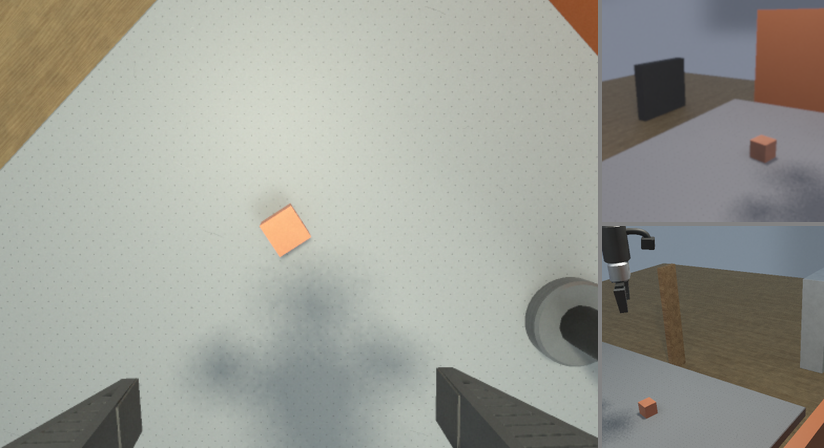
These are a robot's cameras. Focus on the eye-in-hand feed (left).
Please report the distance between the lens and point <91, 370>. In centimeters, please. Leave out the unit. 44.4
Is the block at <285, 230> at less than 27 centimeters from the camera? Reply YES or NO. NO.
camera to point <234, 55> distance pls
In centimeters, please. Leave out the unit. 41.0
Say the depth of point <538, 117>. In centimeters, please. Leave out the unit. 42.7
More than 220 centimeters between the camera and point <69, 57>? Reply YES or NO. NO.
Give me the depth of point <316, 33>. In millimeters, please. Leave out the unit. 410
